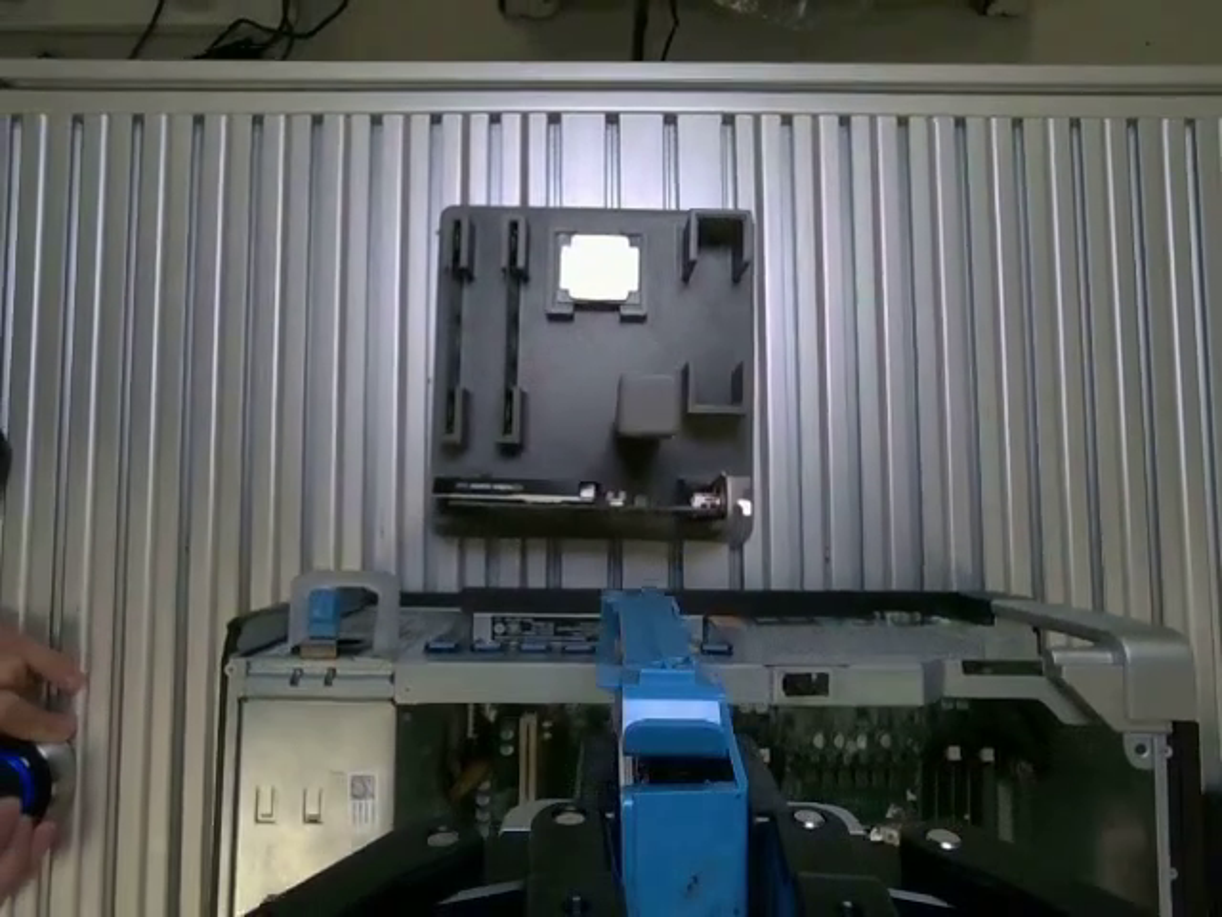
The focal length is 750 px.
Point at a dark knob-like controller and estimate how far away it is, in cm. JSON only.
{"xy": [35, 772], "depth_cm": 45.3}
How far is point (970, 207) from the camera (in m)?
0.51
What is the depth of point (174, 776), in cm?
47.3
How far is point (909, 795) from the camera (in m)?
0.46
